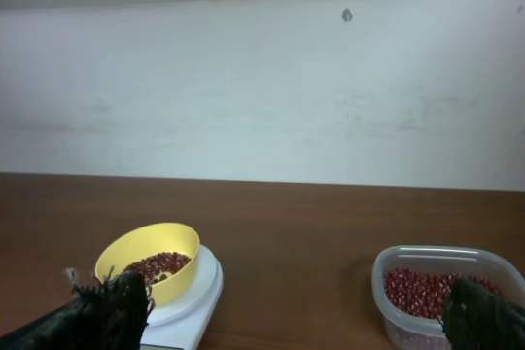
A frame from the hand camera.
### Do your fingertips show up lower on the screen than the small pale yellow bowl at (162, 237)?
yes

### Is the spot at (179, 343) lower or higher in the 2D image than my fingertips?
lower

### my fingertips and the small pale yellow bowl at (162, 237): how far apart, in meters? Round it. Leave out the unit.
0.40

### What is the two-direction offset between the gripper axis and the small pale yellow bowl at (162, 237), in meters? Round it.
left 0.19, down 0.19

